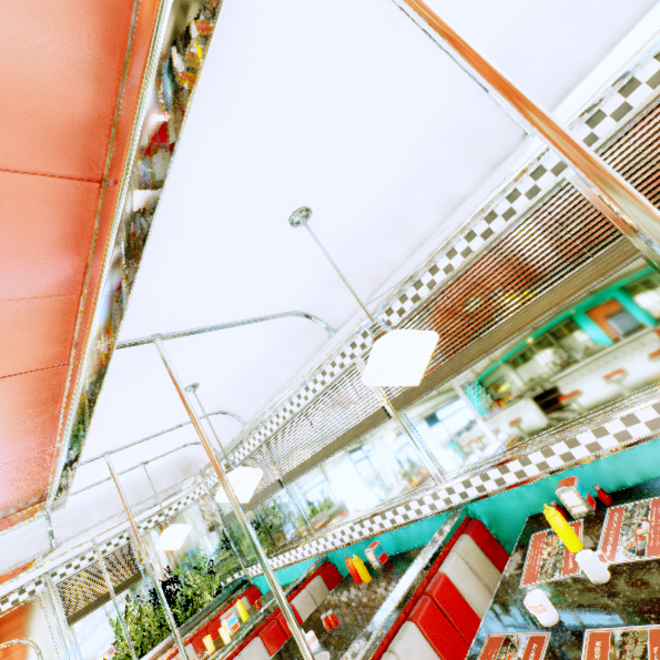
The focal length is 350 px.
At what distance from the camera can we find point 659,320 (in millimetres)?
1835

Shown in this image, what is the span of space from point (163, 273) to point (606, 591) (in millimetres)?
2398

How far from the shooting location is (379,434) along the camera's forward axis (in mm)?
3206

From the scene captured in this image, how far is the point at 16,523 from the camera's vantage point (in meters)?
3.53

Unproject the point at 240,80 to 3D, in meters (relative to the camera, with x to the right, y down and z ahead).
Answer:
(-0.30, -0.83, 1.18)

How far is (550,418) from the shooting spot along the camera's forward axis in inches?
88.8

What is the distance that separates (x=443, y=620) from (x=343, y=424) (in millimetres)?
1733

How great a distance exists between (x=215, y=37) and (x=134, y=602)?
244 inches

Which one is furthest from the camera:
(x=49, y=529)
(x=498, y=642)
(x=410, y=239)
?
(x=49, y=529)

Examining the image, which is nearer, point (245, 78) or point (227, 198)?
point (245, 78)

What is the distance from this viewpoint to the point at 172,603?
17.0ft

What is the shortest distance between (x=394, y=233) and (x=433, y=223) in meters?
0.27

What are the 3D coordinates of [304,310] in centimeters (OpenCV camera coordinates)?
(-22, -17, 308)

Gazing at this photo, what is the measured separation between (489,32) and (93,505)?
5927 millimetres

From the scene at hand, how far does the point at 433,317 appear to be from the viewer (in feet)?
8.52

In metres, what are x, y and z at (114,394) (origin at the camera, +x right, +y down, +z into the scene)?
(-1.53, 0.46, 2.54)

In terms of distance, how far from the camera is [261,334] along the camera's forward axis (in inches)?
121

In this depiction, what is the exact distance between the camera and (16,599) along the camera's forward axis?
179 inches

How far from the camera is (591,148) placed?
1.85 metres

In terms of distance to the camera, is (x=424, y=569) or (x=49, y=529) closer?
(x=424, y=569)

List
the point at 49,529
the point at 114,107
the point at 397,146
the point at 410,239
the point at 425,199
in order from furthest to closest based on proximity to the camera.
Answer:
the point at 49,529 → the point at 410,239 → the point at 425,199 → the point at 397,146 → the point at 114,107

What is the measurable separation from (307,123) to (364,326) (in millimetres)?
1778

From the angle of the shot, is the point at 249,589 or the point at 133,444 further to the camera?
the point at 249,589
